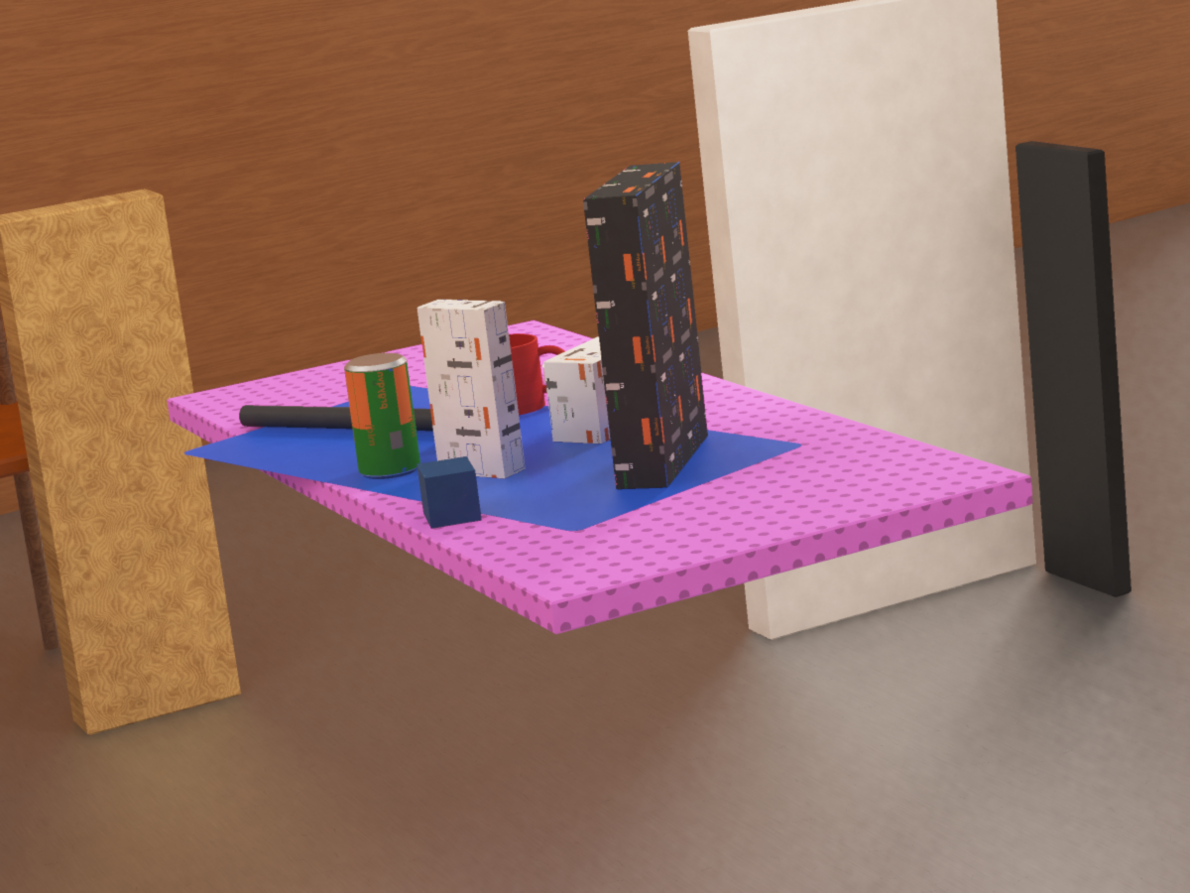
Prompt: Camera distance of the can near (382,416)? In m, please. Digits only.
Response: 2.64

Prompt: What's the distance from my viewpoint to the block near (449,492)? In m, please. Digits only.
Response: 2.45

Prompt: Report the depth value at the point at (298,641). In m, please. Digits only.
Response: 4.49

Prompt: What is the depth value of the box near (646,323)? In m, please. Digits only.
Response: 2.46

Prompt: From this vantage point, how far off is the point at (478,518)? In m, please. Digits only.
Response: 2.47

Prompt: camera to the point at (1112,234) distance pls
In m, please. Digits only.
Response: 7.19

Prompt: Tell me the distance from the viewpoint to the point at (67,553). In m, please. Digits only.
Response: 4.07

